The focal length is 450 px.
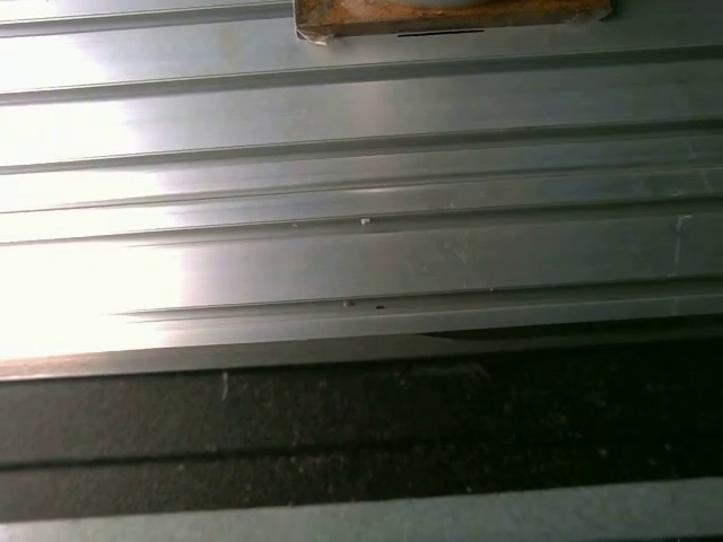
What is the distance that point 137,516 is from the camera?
40 mm

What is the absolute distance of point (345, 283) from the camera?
0.737 ft

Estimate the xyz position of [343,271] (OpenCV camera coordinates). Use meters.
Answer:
(-0.009, -0.003, 0.225)

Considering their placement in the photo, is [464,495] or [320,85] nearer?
[464,495]

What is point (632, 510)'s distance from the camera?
0.040 m

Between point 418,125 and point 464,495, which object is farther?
point 418,125

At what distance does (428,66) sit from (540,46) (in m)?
0.059

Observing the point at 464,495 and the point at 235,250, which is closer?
the point at 464,495

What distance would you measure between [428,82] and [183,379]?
0.224 meters

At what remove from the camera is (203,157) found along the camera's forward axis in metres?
0.229

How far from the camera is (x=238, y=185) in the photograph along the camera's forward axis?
0.747 feet

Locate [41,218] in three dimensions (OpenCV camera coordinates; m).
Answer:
(-0.166, -0.030, 0.229)

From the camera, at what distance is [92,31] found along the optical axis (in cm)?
23.8

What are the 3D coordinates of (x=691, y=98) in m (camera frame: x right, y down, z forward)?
(0.169, -0.091, 0.226)

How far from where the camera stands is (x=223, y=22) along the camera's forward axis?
0.773 feet

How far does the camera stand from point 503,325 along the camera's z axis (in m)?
0.223

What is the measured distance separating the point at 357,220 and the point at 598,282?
0.124 metres

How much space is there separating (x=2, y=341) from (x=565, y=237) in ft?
0.955

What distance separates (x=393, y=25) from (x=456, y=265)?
12.7cm

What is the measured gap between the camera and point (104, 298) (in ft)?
0.741

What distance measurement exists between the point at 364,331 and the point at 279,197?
80mm
